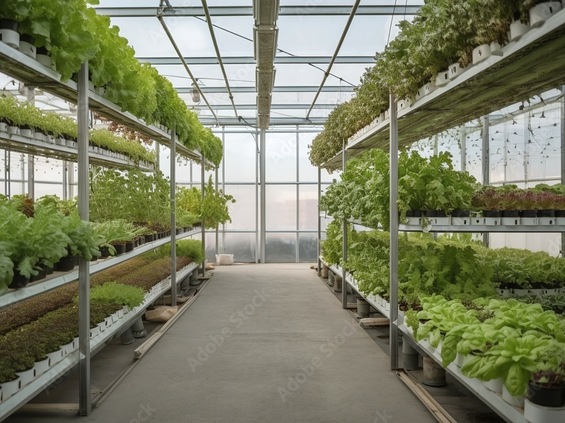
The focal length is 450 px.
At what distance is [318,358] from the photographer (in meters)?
4.47

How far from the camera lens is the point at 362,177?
200 inches

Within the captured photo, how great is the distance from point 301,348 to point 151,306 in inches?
114

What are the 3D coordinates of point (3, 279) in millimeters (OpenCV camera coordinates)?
(-1346, 327, 2125)

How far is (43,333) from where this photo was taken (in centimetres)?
304

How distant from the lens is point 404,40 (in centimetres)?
372

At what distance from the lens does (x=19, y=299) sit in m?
2.37

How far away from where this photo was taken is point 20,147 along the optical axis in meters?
4.47

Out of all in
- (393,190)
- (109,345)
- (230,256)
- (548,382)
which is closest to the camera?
(548,382)

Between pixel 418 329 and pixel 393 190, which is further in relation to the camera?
pixel 393 190

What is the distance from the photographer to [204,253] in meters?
9.42

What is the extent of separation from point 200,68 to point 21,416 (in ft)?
23.2

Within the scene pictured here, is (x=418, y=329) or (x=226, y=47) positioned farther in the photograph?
(x=226, y=47)

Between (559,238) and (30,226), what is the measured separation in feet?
21.0

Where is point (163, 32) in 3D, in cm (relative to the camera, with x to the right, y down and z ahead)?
(-186, -280, 699)

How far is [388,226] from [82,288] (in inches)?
106

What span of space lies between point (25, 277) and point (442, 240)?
5612mm

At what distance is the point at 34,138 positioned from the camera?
12.8 feet

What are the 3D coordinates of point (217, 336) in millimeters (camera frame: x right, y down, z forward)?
(-754, 1442, 5175)

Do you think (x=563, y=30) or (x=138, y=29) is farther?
(x=138, y=29)

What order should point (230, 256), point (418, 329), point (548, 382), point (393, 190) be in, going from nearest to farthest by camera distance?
point (548, 382), point (418, 329), point (393, 190), point (230, 256)

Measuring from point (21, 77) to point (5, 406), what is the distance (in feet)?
6.53

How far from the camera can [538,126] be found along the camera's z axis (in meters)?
6.37
